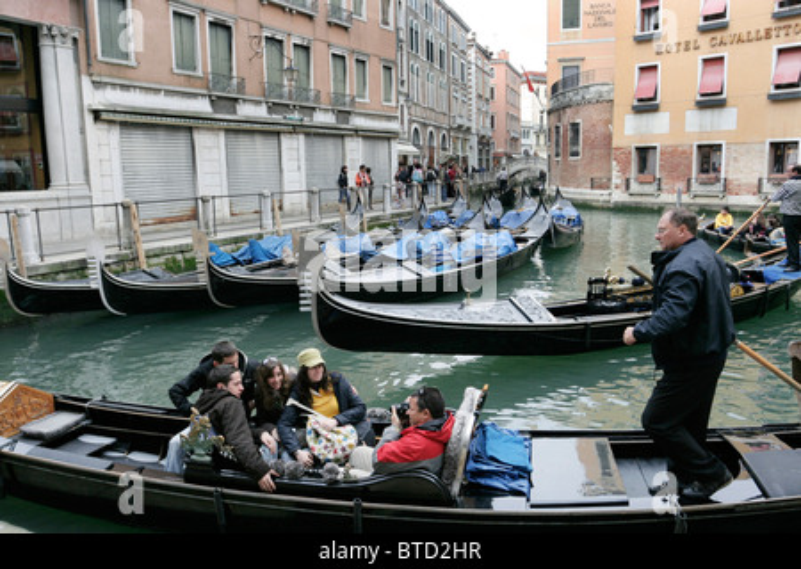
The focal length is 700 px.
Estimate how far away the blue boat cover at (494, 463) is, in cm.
285.7
